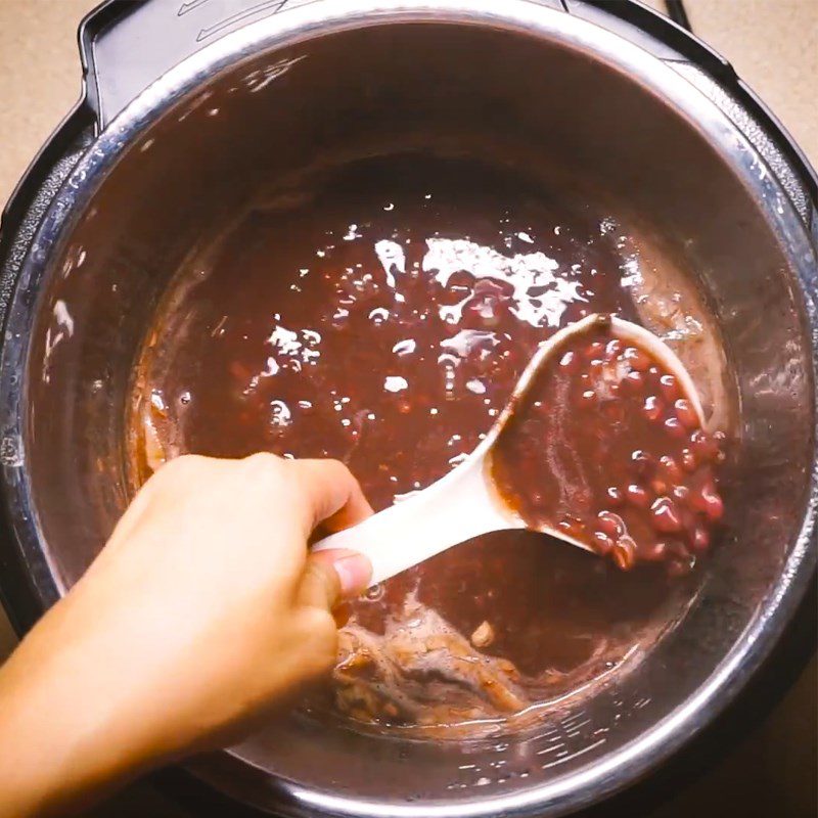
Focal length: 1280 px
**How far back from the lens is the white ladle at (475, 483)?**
approx. 37.8 cm

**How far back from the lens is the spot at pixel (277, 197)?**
approx. 42.9 cm

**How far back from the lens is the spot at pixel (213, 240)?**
approx. 42.8 cm

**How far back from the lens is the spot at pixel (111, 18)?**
approx. 36.9 cm

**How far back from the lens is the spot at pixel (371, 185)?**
approx. 43.1 cm

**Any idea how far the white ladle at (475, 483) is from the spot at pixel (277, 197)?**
approx. 12.3 cm

